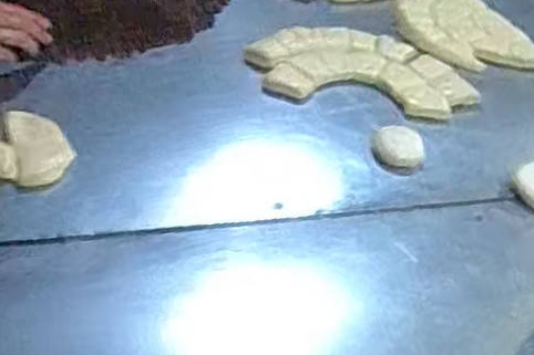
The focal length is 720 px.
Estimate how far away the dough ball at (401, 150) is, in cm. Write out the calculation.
Opposite edges: (370, 147), (425, 147)
Real size ≈ 6.5 cm
Size in pixels = 425 − 370 = 55 px
Depth = focal length × real size / size in pixels = 720 × 6.5 / 55 = 85.1 cm
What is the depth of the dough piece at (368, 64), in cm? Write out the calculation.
Opposite edges: (243, 55), (475, 87)
Real size ≈ 32.2 cm
Size in pixels = √((475 − 243)² + (87 − 55)²) = 234 px
Depth = focal length × real size / size in pixels = 720 × 32.2 / 234 = 99.1 cm
